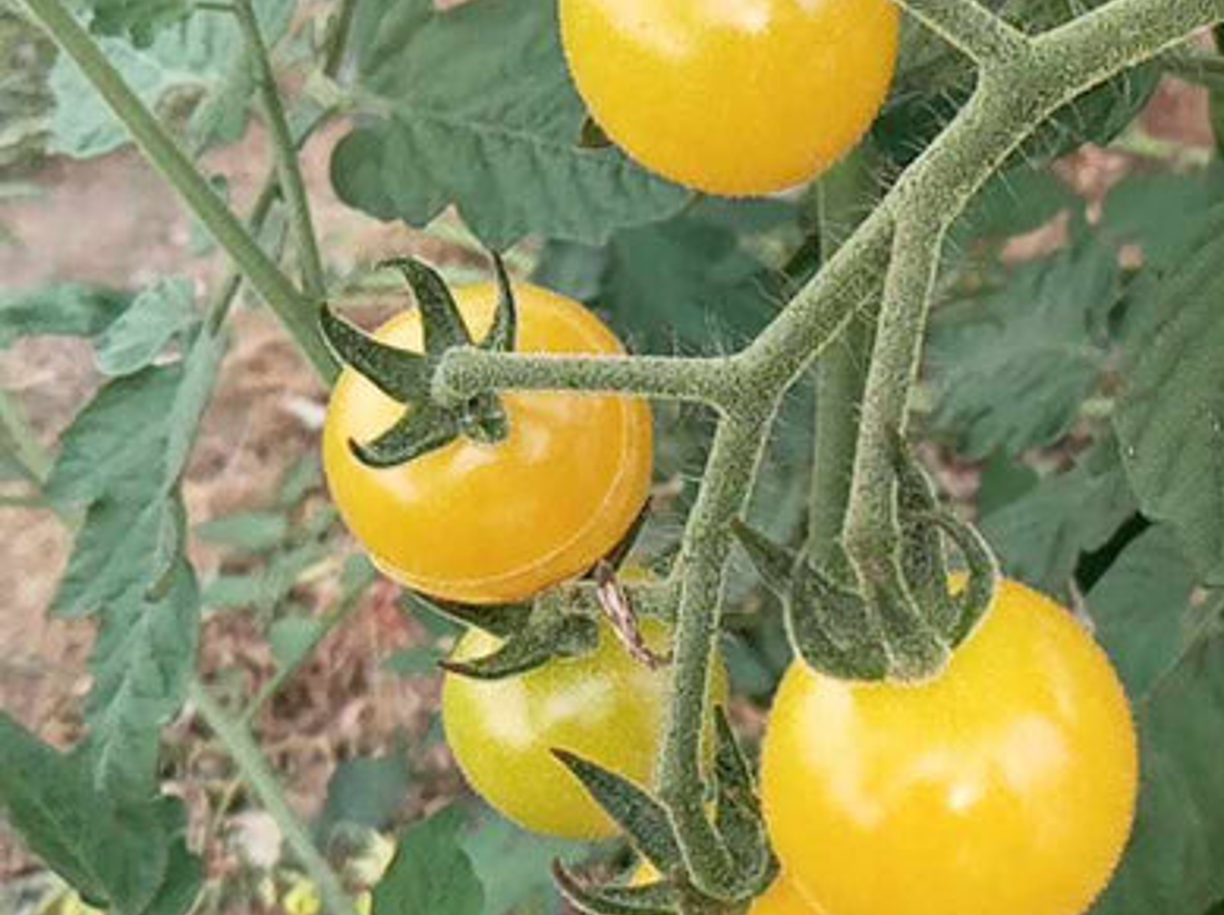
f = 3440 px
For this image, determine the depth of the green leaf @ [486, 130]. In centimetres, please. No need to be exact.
34 centimetres

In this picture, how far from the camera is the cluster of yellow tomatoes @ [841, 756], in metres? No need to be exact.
0.26 metres

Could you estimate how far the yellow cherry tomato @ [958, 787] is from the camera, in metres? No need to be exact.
0.26 metres

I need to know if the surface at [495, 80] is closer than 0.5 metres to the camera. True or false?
true

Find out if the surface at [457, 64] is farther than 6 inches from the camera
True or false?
true

